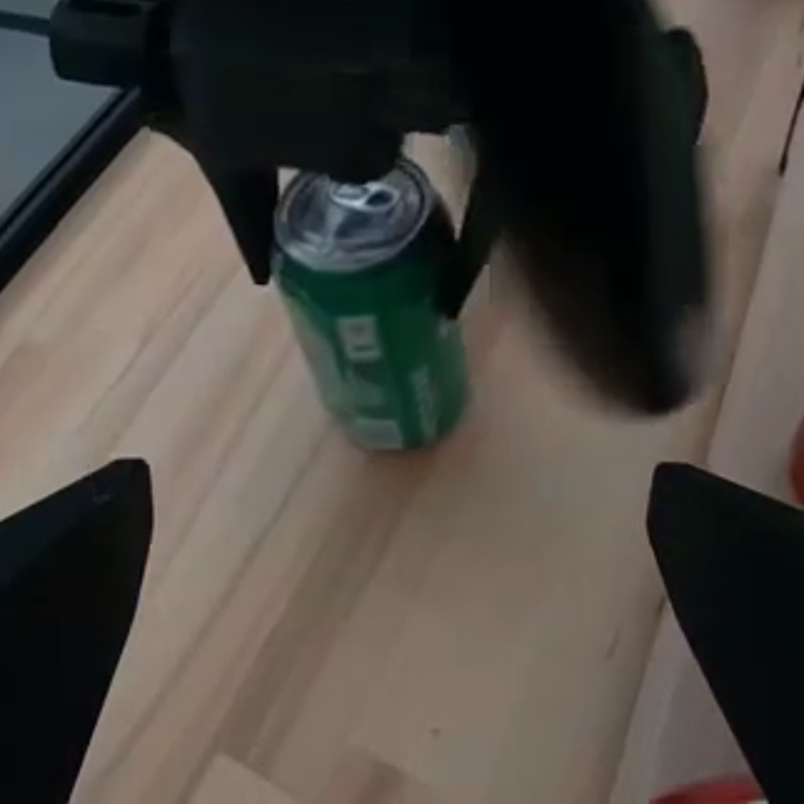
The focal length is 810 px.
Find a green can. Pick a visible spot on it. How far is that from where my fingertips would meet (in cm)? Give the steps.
Where the fingertips would meet: at (410, 503), depth: about 11.0 cm
Green can: at (365, 238), depth: about 26.1 cm
Ahead = object depth - fingertip depth = 26.1 - 11.0 = 15.1 cm
Right of the fingertips: about 0.0 cm
Down from the fingertips: about -5.9 cm
Total distance = sqrt(ahead^2 + right^2 + down^2) = sqrt(15.1^2 + 0.0^2 + (-5.9)^2) = 16.2 cm
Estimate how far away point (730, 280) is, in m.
0.37
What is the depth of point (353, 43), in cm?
15.7
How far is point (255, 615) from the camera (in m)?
0.33
